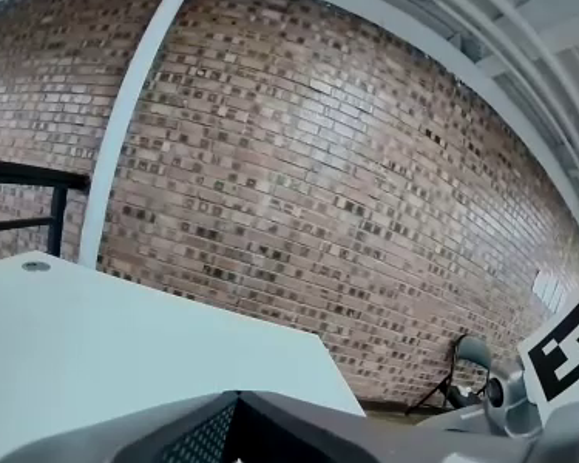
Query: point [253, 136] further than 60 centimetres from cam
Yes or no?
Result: Yes.
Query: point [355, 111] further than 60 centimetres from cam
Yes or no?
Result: Yes.
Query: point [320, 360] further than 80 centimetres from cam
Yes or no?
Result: No.
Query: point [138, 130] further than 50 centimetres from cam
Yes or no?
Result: Yes.
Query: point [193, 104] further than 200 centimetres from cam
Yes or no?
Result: No.
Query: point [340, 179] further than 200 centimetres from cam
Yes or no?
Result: No.
